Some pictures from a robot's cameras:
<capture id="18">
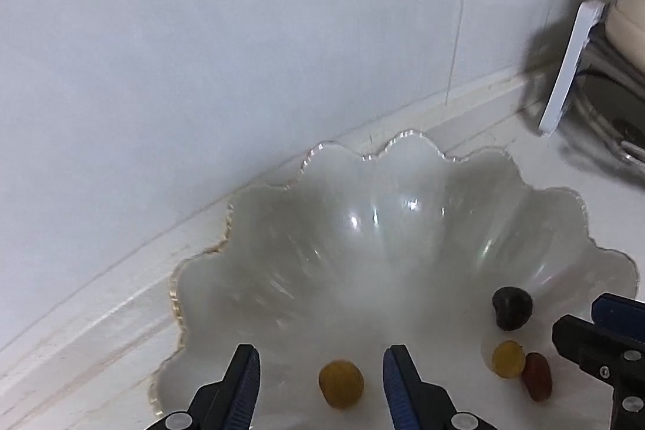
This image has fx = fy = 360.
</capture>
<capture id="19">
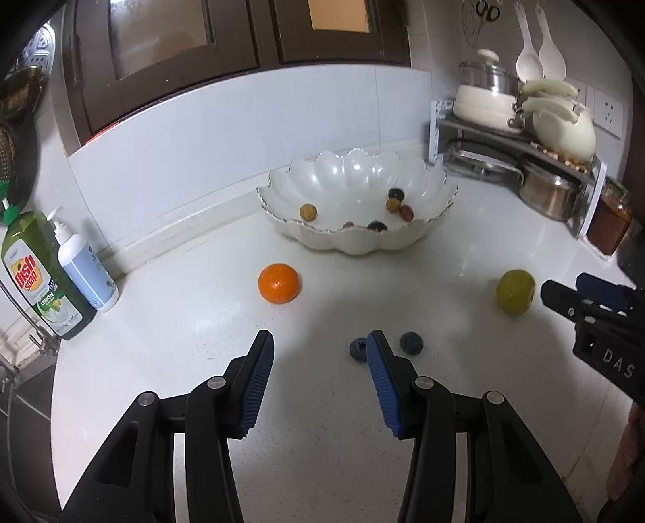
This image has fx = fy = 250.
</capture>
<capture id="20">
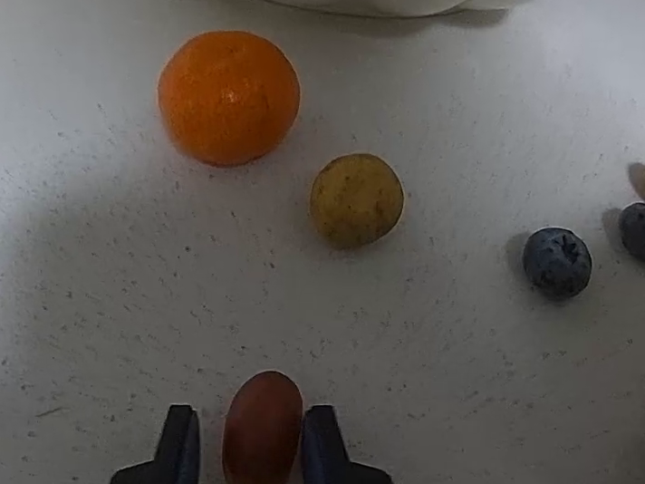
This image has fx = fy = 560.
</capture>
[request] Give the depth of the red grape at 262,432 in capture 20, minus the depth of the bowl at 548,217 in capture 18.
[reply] -9.1 centimetres
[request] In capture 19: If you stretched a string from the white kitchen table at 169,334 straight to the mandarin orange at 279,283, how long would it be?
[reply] 15.3 centimetres
